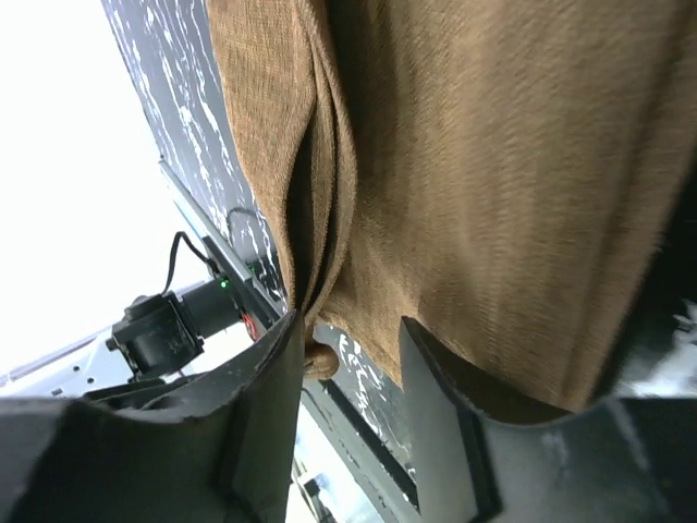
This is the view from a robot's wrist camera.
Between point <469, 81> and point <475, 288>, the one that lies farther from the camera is point <475, 288>.
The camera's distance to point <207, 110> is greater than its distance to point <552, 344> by 8 in.
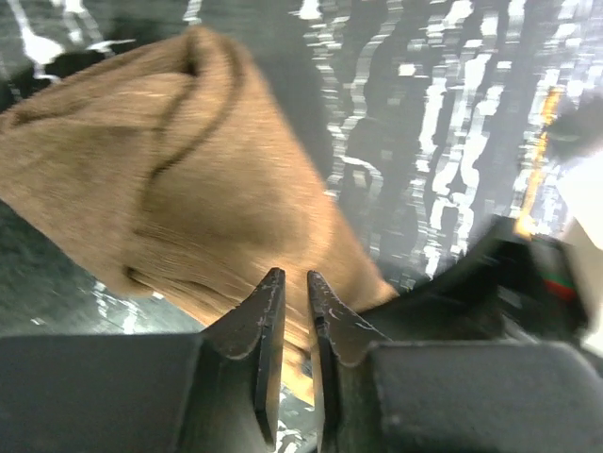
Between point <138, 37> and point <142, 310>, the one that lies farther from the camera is point <142, 310>.
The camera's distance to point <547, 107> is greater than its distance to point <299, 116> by 8 in.
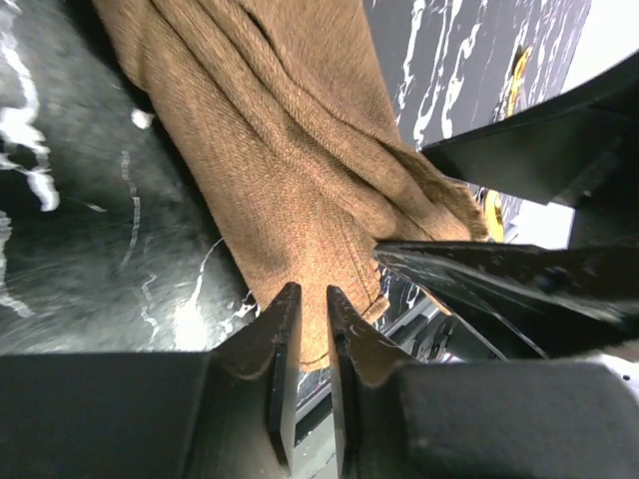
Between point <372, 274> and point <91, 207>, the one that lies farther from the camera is point <372, 274>.
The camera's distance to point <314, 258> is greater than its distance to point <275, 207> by 1 in.
